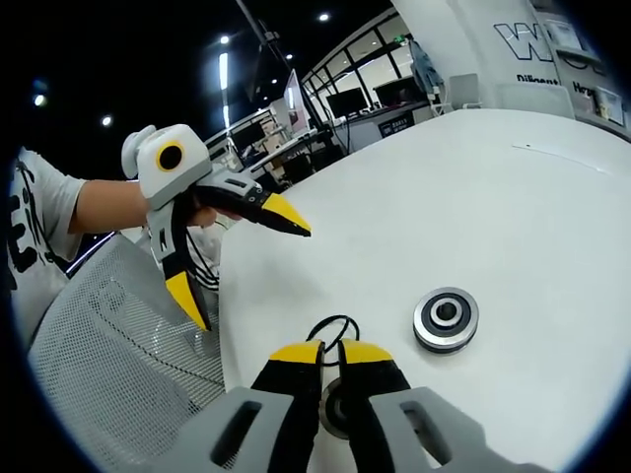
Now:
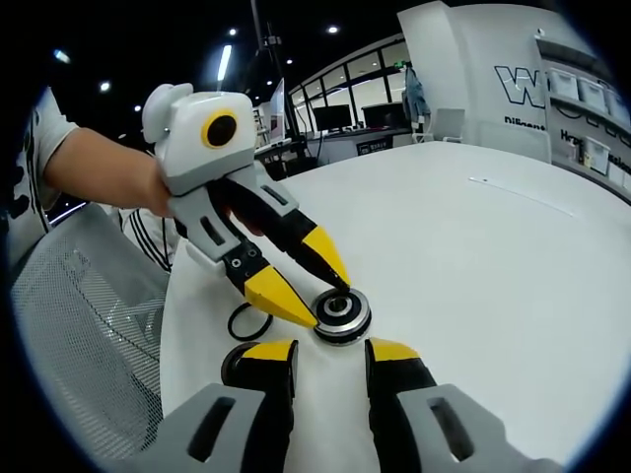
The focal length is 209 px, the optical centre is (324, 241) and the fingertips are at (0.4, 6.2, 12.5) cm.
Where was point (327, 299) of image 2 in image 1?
[433, 304]
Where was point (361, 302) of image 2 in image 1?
[466, 305]
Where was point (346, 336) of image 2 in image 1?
[454, 347]
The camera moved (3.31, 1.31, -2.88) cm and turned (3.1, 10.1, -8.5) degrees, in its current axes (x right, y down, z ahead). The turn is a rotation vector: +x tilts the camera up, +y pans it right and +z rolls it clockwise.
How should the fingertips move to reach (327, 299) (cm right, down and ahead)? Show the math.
Same point in image 1: (433, 304)
Lens distortion: too large to triangulate
Estimated depth ~ 14.4 cm
Right of the camera = (x - centre x) * depth / focal length = (327 - 324) * 14.4 / 209 = 0.2 cm
Down from the camera = (y - centre y) * depth / focal length = (299 - 241) * 14.4 / 209 = 4.0 cm
From the fingertips = (right, down, depth) - fingertips = (0.2, 4.0, 14.4) - (0.4, 6.2, 12.5) = (-0.2, -2.2, 1.9) cm
Would the fingertips close on that exact spot? no
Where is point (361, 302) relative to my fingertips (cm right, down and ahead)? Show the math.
Same point in image 1: (466, 305)
Lens distortion: too large to triangulate
Estimated depth ~ 13.7 cm
Right of the camera = (x - centre x) * depth / focal length = (361 - 324) * 13.7 / 209 = 2.4 cm
Down from the camera = (y - centre y) * depth / focal length = (302 - 241) * 13.7 / 209 = 4.0 cm
From the fingertips = (right, down, depth) - fingertips = (2.4, 4.0, 13.7) - (0.4, 6.2, 12.5) = (2.0, -2.2, 1.2) cm
Would the fingertips close on that exact spot? no
